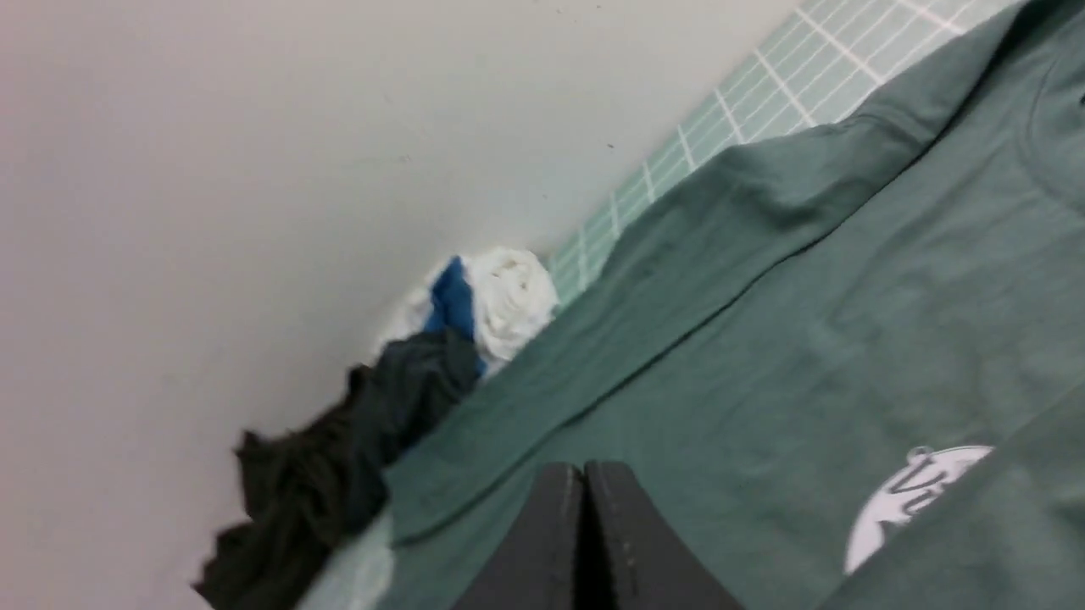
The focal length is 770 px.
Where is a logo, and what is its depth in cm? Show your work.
Location: (913, 488)
Edges: (890, 478), (919, 511)
Span in the image = sqrt((919 - 890)^2 + (511 - 478)^2) = 44 px
Actual span ≈ 1.7 cm
Distance from the camera = focal length * actual span / span in the image = 770 * 1.7 / 44 = 29.8 cm
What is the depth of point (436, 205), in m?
0.807
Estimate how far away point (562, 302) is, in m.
0.732
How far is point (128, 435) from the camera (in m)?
0.988
